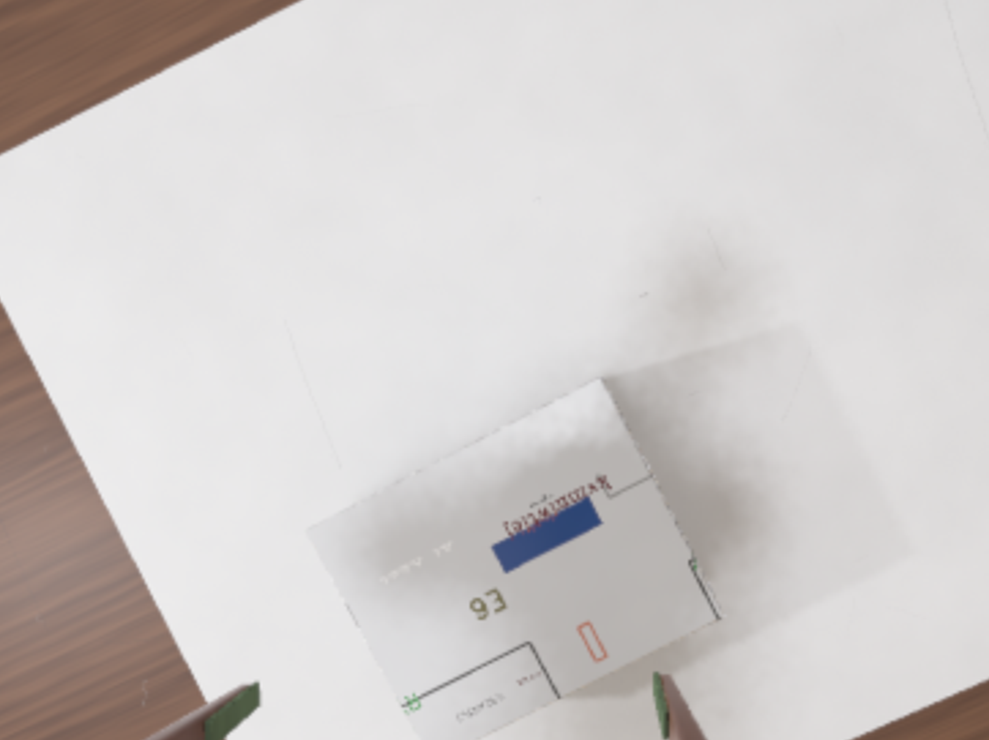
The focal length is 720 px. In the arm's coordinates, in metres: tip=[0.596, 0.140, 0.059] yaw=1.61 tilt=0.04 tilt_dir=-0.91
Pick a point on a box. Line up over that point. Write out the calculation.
Box: at (514, 569)
Where the gripper would land: (516, 578)
Gap right in the picture ~ 0.000 m
Gap up in the picture ~ 0.003 m
Picture right, in the arm's axes = (cos(yaw), sin(yaw)) = (cos(1.61), sin(1.61)) = (-0.039, 0.999)
Picture up, in the arm's axes = (-sin(yaw), cos(yaw)) = (-0.999, -0.039)
Move = gap right * picture right + gap up * picture up = 0.000 * (-0.039, 0.999) + 0.003 * (-0.999, -0.039) = (-0.003, 0.000) m
Goal = tip + move = (0.596, 0.140) + (-0.003, 0.000) = (0.593, 0.140) m
Distance to move = sqrt((-0.003)**2 + 0.000**2) = 0.003 m
Lined up already (within 0.02 m)? 0.003 < 0.02, so yes
